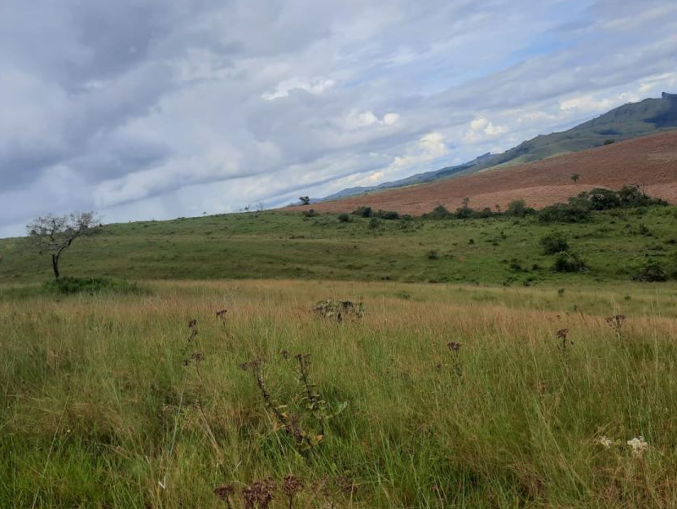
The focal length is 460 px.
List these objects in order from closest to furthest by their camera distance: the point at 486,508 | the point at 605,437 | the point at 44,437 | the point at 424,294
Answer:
the point at 486,508 < the point at 605,437 < the point at 44,437 < the point at 424,294

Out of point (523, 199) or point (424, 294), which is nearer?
point (424, 294)

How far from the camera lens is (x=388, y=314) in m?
8.96

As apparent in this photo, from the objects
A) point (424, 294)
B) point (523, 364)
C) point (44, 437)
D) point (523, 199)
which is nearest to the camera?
point (44, 437)

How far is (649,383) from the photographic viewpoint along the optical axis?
3838mm

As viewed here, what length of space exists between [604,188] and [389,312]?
72.5m

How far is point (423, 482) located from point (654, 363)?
281 cm

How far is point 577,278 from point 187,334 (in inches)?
1463

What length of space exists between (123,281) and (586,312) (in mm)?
25533

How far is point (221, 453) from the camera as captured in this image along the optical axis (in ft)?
9.47

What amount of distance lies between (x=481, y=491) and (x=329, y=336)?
374 centimetres

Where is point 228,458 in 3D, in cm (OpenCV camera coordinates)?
(-70, 130, 295)

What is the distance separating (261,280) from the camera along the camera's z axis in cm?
3590

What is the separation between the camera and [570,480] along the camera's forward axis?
2.50 metres

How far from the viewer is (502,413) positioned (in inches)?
131

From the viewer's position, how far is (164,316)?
8189 mm

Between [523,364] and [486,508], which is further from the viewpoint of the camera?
[523,364]

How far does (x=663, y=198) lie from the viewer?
215 feet

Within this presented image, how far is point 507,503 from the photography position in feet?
7.86

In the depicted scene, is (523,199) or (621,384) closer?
(621,384)

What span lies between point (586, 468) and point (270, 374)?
2.81m

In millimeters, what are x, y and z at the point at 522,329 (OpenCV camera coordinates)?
(2591, 1071, 6610)

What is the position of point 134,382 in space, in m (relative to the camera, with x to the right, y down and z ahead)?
(-1.99, 1.25, 4.48)
